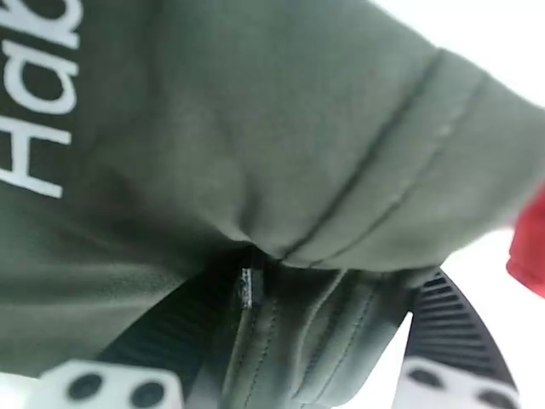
Compute the depth of the point at [430, 385] in camera coordinates. (in centimetres) Round it. Reply in plain English.
The z-distance from the camera to the point at [430, 385] is 7 cm.

Work out how far the point at [516, 20] is from the camera's viewpoint. (in centimetres) Round it. Reply in plain English.
From where the picture was taken, the point at [516, 20] is about 8 cm away.

Is the point at [94, 396] less than 9 cm from the camera? Reply YES or NO.
YES

Taking the point at [97, 368] as the closer one, how much farther is the point at [131, 296]? (in centimetres) Round it. Reply in plain English.
From the viewpoint, the point at [131, 296] is farther than the point at [97, 368] by approximately 5 cm.

